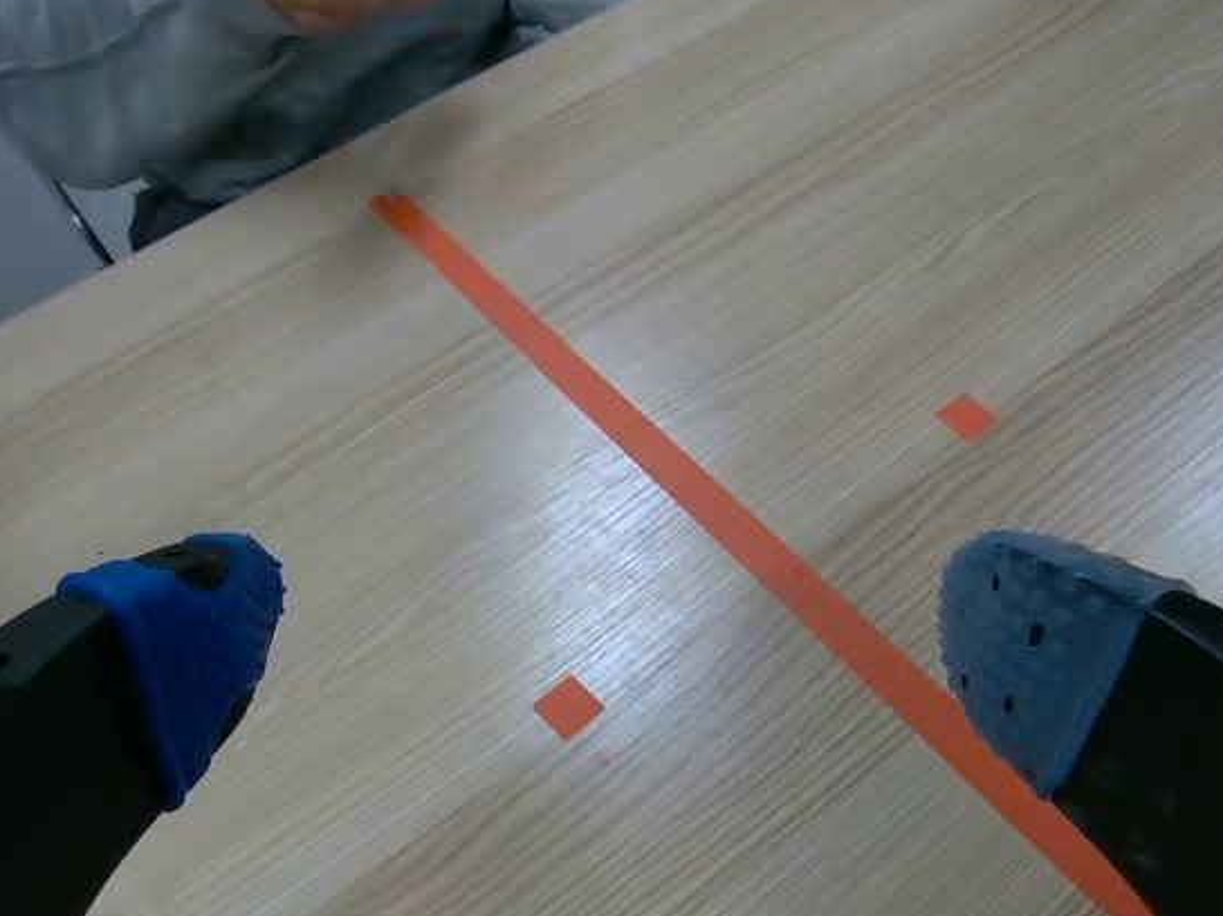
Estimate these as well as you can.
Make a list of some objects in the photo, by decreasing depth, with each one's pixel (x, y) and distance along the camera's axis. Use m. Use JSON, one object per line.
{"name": "orange square sticker", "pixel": [963, 414], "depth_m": 0.384}
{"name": "orange square sticker", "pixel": [568, 708], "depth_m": 0.336}

